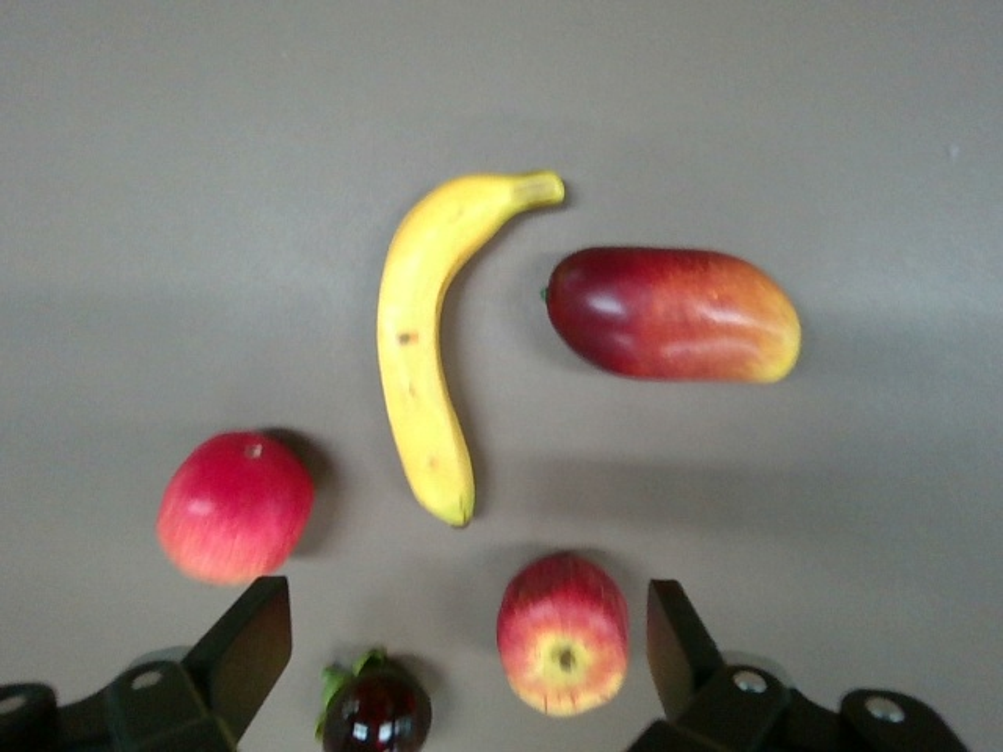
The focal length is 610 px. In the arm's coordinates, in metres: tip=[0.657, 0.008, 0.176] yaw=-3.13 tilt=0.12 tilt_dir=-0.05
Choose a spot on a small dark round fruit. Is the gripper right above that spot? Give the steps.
Small dark round fruit: at (381, 712)
Going straight down, the gripper lands at: (527, 466)
Gap right in the picture ≈ -0.077 m
Gap up in the picture ≈ -0.127 m
Picture right, in the arm's axes = (cos(yaw), sin(yaw)) = (cos(-3.13), sin(-3.13)) = (-1.000, -0.012)
Picture up, in the arm's axes = (-sin(yaw), cos(yaw)) = (0.012, -1.000)
Move = gap right × picture right + gap up × picture up = -0.077 × (-1.000, -0.012) + (-0.127) × (0.012, -1.000) = (0.075, 0.128) m
Goal = tip + move = (0.657, 0.008) + (0.075, 0.128) = (0.732, 0.136) m
Length of the move = √(0.075² + 0.128²) = 0.148 m
Lined up (within 0.02 m)? 0.148 ≥ 0.02, so no
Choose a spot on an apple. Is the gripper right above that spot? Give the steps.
Apple: at (561, 614)
Going straight down, the gripper lands at: (527, 466)
Gap right in the picture ≈ 0.020 m
Gap up in the picture ≈ -0.059 m
Picture right, in the arm's axes = (cos(yaw), sin(yaw)) = (cos(-3.13), sin(-3.13)) = (-1.000, -0.012)
Picture up, in the arm's axes = (-sin(yaw), cos(yaw)) = (0.012, -1.000)
Move = gap right × picture right + gap up × picture up = 0.020 × (-1.000, -0.012) + (-0.059) × (0.012, -1.000) = (-0.021, 0.059) m
Goal = tip + move = (0.657, 0.008) + (-0.021, 0.059) = (0.636, 0.067) m
Length of the move = √((-0.021)² + 0.059²) = 0.063 m
Lined up (within 0.02 m)? 0.063 ≥ 0.02, so no
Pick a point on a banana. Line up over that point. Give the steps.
Banana: at (461, 215)
Going straight down, the gripper lands at: (527, 466)
Gap right in the picture ≈ -0.028 m
Gap up in the picture ≈ 0.134 m
Picture right, in the arm's axes = (cos(yaw), sin(yaw)) = (cos(-3.13), sin(-3.13)) = (-1.000, -0.012)
Picture up, in the arm's axes = (-sin(yaw), cos(yaw)) = (0.012, -1.000)
Move = gap right × picture right + gap up × picture up = -0.028 × (-1.000, -0.012) + 0.134 × (0.012, -1.000) = (0.030, -0.134) m
Goal = tip + move = (0.657, 0.008) + (0.030, -0.134) = (0.687, -0.126) m
Length of the move = √(0.030² + (-0.134)²) = 0.137 m
Lined up before moving (within 0.02 m)? 0.137 ≥ 0.02, so no
